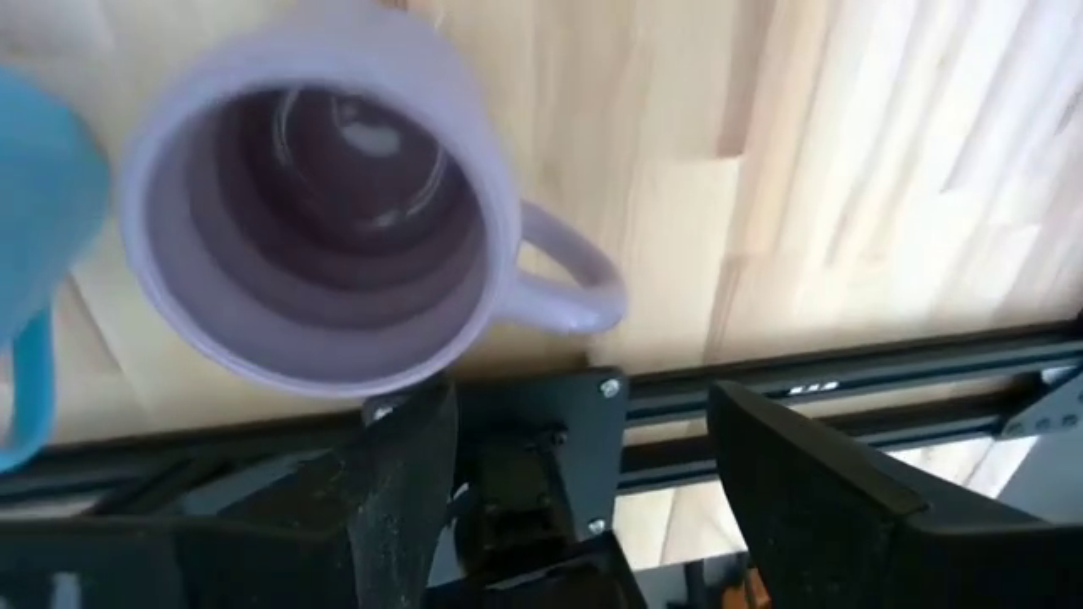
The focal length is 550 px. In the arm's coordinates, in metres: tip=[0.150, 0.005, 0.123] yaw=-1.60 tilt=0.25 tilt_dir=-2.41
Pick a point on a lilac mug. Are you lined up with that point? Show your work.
Lilac mug: pixel (322, 193)
Where the gripper would land: (552, 301)
Error right in the image ≈ -0.068 m
Error up in the image ≈ 0.007 m
Image right, in the arm's axes = (cos(yaw), sin(yaw)) = (cos(-1.60), sin(-1.60)) = (-0.029, -1.000)
Image up, in the arm's axes = (-sin(yaw), cos(yaw)) = (1.000, -0.029)
Move = error right × image right + error up × image up = -0.068 × (-0.029, -1.000) + 0.007 × (1.000, -0.029) = (0.009, 0.068) m
Goal = tip + move = (0.150, 0.005) + (0.009, 0.068) = (0.159, 0.073) m
Length of the move = √(0.009² + 0.068²) = 0.069 m
Lined up (within 0.02 m)? 0.069 ≥ 0.02, so no
